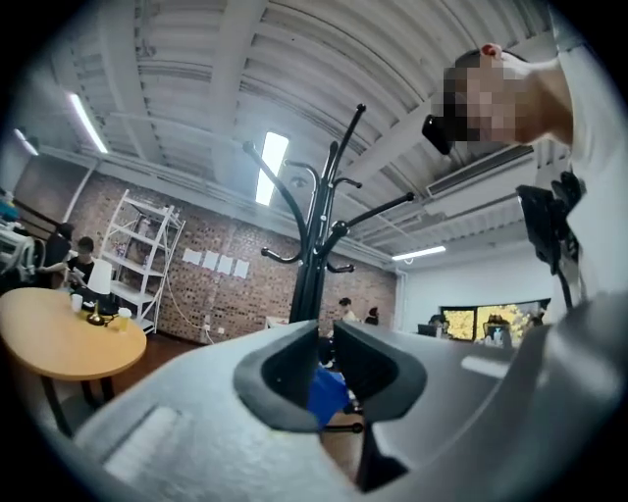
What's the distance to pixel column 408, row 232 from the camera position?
2400 millimetres
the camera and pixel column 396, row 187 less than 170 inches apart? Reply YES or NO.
YES
